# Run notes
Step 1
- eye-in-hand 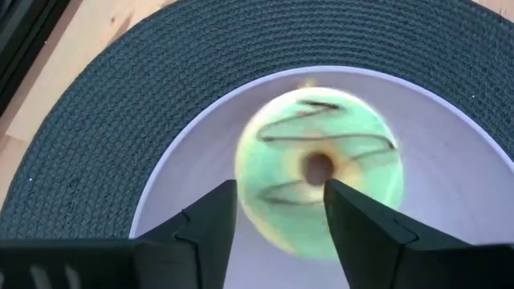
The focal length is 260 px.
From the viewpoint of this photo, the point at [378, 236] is 6.6 centimeters away.
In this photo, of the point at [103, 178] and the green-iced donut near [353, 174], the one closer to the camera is the green-iced donut near [353, 174].
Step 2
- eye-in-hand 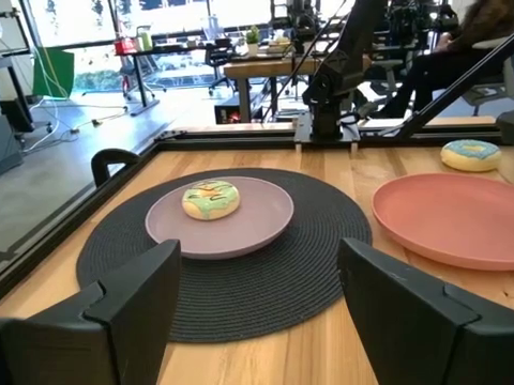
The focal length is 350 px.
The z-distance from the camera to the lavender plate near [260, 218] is 47.5 centimeters.
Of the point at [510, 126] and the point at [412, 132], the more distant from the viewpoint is the point at [412, 132].
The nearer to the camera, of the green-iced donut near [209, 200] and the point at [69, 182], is the green-iced donut near [209, 200].
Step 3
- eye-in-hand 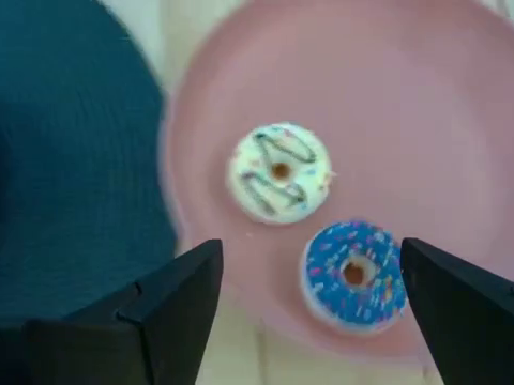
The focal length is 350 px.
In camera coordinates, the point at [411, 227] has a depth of 16.4 centimeters.
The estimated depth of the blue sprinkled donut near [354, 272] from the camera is 14.0 centimeters.
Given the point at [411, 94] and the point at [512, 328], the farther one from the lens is the point at [411, 94].
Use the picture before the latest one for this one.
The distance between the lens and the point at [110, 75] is 471.9 centimeters.
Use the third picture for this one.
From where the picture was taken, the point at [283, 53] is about 18.0 centimeters away.
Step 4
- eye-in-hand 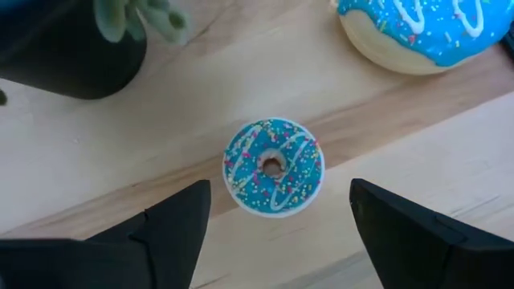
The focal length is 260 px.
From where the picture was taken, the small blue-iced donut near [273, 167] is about 13.3 centimeters away.
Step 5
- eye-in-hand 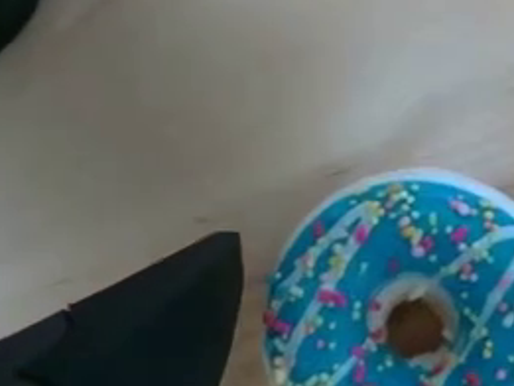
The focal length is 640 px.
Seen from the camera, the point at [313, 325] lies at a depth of 10.5 centimeters.
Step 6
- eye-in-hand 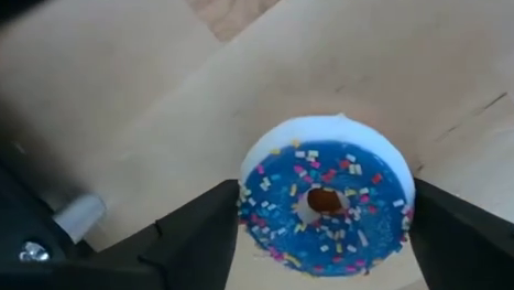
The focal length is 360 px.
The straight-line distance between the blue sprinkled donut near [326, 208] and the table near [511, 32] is 7.3 centimeters.
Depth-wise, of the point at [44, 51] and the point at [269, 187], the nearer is the point at [269, 187].
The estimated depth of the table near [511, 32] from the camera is 9.4 centimeters.
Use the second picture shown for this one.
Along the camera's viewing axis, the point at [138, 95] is 480.0 centimeters out.
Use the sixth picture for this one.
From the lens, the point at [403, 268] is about 13.6 centimeters away.
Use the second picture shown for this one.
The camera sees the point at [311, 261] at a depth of 40.5 centimeters.
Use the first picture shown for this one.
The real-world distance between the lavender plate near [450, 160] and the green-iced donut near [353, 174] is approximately 5.7 centimeters.
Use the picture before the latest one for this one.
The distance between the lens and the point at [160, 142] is 14.4 centimeters.
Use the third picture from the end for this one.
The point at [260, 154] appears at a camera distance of 13.4 centimeters.
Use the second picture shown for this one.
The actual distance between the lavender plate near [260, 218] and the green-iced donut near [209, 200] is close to 7.5 centimeters.
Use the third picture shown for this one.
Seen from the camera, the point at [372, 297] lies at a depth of 13.3 centimeters.
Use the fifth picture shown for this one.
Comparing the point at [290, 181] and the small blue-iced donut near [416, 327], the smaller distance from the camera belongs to the small blue-iced donut near [416, 327].
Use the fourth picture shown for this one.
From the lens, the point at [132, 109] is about 16.6 centimeters away.
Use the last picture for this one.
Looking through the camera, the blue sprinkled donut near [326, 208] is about 10.2 centimeters away.
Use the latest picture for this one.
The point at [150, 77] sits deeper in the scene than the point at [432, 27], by 2.2 centimeters.
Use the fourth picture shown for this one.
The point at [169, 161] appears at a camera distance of 15.9 centimeters.
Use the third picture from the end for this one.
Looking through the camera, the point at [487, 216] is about 15.1 centimeters away.
